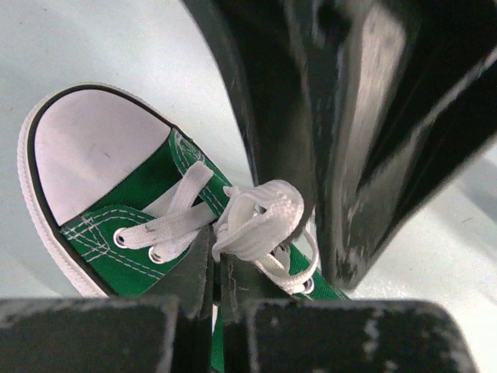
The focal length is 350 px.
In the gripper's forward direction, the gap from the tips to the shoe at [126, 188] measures 2.0 centimetres.
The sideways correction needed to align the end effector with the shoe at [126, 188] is 4.2 centimetres to the left.
